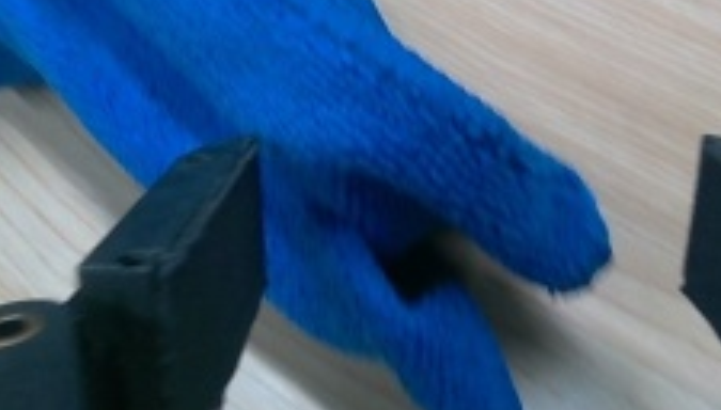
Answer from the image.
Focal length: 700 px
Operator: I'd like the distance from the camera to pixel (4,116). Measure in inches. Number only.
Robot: 7.3
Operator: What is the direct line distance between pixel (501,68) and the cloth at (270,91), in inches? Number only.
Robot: 2.8
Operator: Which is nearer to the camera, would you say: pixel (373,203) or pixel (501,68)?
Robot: pixel (373,203)
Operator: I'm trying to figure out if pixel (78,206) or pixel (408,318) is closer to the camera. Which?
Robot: pixel (408,318)
